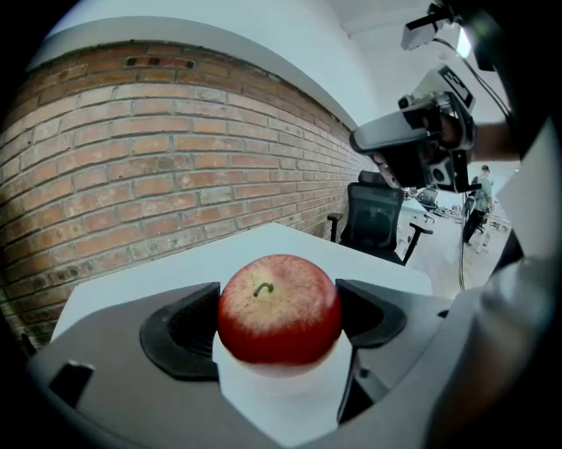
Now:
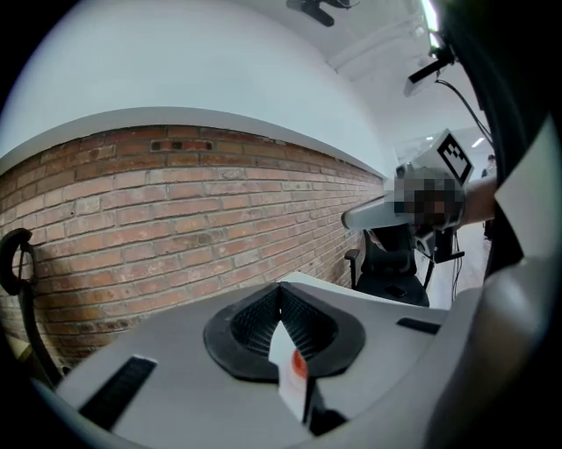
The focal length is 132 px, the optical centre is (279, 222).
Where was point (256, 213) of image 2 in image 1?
[233, 144]
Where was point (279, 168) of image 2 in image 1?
[268, 103]
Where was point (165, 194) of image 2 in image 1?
[129, 110]
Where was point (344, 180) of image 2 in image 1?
[338, 141]
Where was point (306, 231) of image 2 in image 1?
[290, 181]
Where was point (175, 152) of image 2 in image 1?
[150, 67]
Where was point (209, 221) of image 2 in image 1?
[174, 143]
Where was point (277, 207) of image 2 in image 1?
[260, 143]
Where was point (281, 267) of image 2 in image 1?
[257, 214]
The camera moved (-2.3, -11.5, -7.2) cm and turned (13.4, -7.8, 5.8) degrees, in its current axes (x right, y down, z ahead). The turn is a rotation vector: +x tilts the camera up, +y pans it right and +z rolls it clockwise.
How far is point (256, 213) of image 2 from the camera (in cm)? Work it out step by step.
Same point in image 1: (233, 144)
Lens distortion: too large to triangulate
Depth ≈ 54.4 cm
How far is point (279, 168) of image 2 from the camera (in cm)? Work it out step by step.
Same point in image 1: (268, 103)
Lens distortion: too large to triangulate
Depth ≈ 61.9 cm
